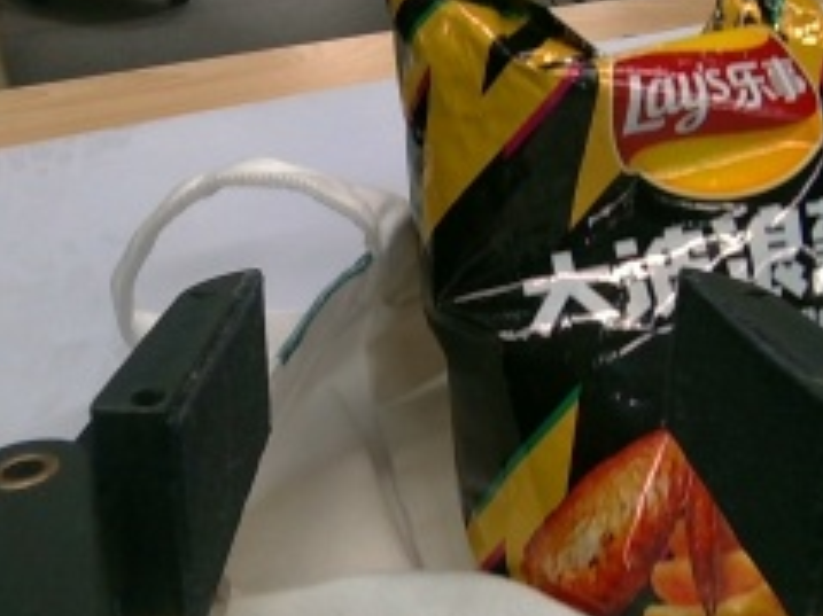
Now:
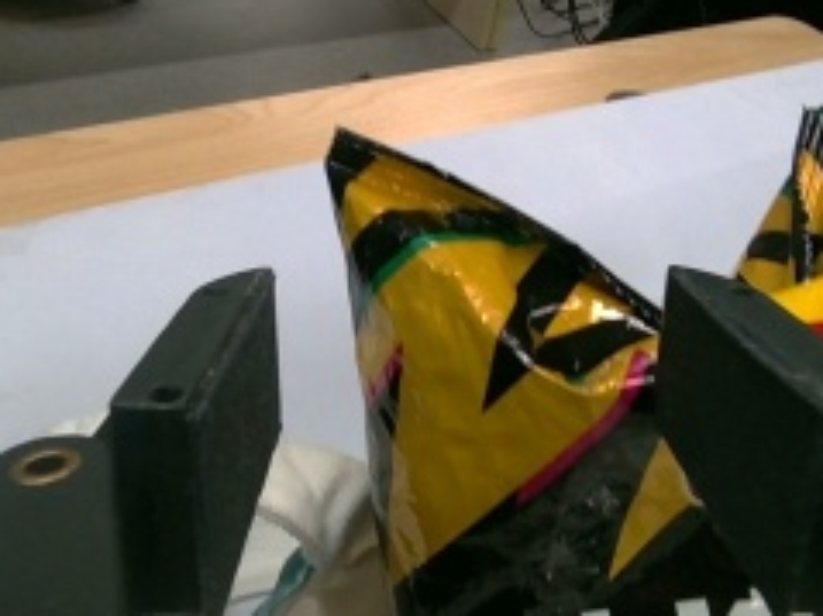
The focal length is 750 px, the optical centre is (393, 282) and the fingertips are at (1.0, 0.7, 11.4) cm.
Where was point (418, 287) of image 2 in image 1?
[440, 27]
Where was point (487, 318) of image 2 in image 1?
[482, 32]
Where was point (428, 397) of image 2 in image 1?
[447, 94]
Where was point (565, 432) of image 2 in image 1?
[533, 100]
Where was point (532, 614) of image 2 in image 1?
[513, 259]
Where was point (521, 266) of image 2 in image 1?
[511, 28]
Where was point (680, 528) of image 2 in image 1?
[616, 191]
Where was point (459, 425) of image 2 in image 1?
[467, 108]
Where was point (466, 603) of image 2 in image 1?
[472, 248]
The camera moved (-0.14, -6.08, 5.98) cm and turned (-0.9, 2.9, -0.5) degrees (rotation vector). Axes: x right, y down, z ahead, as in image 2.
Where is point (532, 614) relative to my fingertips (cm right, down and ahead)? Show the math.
Match in image 1: (513, 259)
Lens distortion: small
Corrected for the turn = (513, 259) rotated by (0.9, -2.9, 0.5) degrees = (475, 248)
Shift in y = 248 - 614 = -366 px
Pixels from centre = 248 - 282 = -34 px
Depth = (focal length · move down - pixels from centre · move ahead) / shift = (750 · (-6.08) - (-34) · 5.98) / (-366) = (-4560 - (-203.32)) / (-366) = -4356.68 / (-366) = 11.9 cm
Right of the camera = (x - centre x) · depth / focal length = (532 - 393) · 11.9 / 750 = 2.2 cm
Down from the camera = (y - centre y) · depth / focal length = (614 - 282) · 11.9 / 750 = 5.3 cm
From the fingertips = (right, down, depth) - fingertips = (2.2, 5.3, 11.9) - (1.0, 0.7, 11.4) = (1.2, 4.6, 0.5) cm
Between the fingers? no
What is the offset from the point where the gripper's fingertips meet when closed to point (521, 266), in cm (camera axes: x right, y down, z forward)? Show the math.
Match in image 1: (511, 28)
Lens distortion: small
Corrected for the turn = (511, 28) rotated by (0.9, -2.9, 0.5) degrees = (475, 17)
Shift in y = 17 - 266 = -249 px
Pixels from centre = 17 - 282 = -265 px
Depth = (focal length · move down - pixels from centre · move ahead) / shift = (750 · (-6.08) - (-265) · 5.98) / (-249) = (-4560 - (-1584.7)) / (-249) = -2975.3 / (-249) = 11.9 cm
Right of the camera = (x - centre x) · depth / focal length = (521 - 393) · 11.9 / 750 = 2.0 cm
Down from the camera = (y - centre y) · depth / focal length = (266 - 282) · 11.9 / 750 = -0.3 cm
From the fingertips = (right, down, depth) - fingertips = (2.0, -0.3, 11.9) - (1.0, 0.7, 11.4) = (1.0, -1.0, 0.5) cm
Between the fingers? maybe
